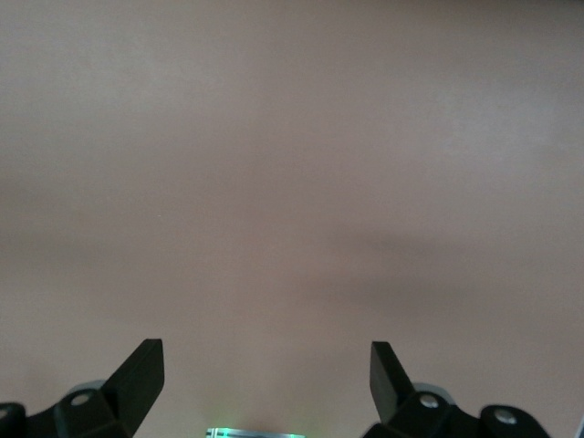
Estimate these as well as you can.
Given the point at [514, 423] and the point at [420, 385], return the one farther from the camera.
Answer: The farther one is the point at [420, 385].
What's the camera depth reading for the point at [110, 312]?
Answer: 24.2 inches or so.
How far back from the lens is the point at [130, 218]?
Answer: Approximately 22.8 inches.
